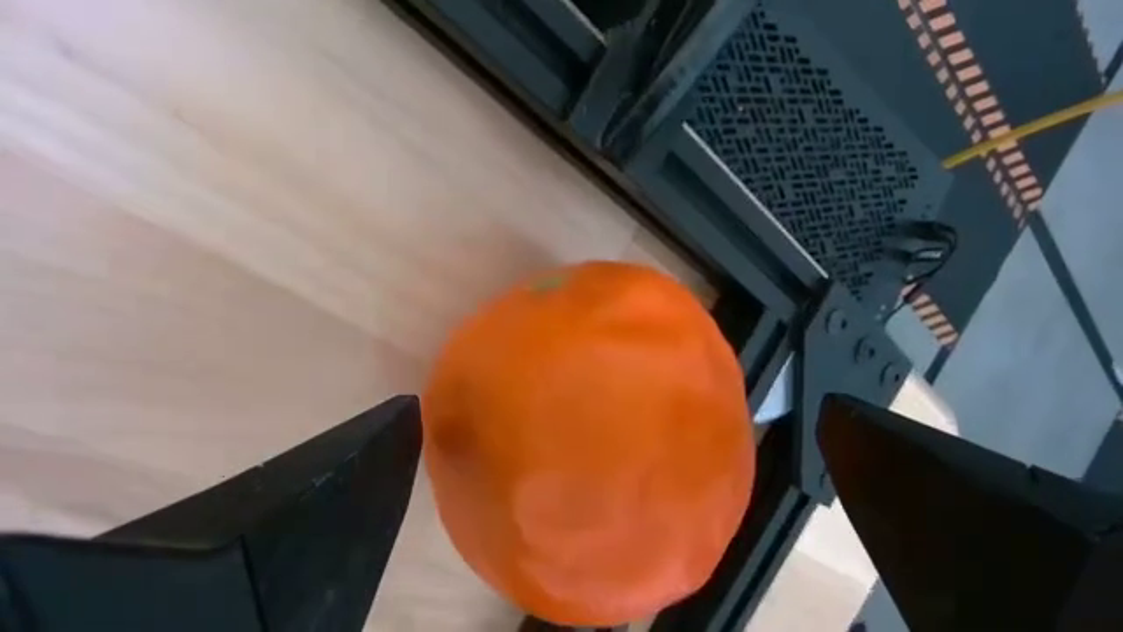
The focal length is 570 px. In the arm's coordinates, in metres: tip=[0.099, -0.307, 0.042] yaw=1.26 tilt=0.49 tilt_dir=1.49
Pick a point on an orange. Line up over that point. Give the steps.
Orange: at (588, 438)
Spot straight below the gripper: (617, 413)
Offset right in the image ≈ -0.008 m
Offset up in the image ≈ -0.002 m
Image right, in the arm's axes = (cos(yaw), sin(yaw)) = (cos(1.26), sin(1.26)) = (0.306, 0.952)
Image up, in the arm's axes = (-sin(yaw), cos(yaw)) = (-0.952, 0.306)
Move = offset right × image right + offset up × image up = -0.008 × (0.306, 0.952) + (-0.002) × (-0.952, 0.306) = (-0.001, -0.008) m
New position = tip + move = (0.099, -0.307) + (-0.001, -0.008) = (0.098, -0.315) m
Distance to move = √((-0.001)² + (-0.008)²) = 0.008 m
Lined up before the move (within 0.02 m)? 0.008 < 0.02, so yes
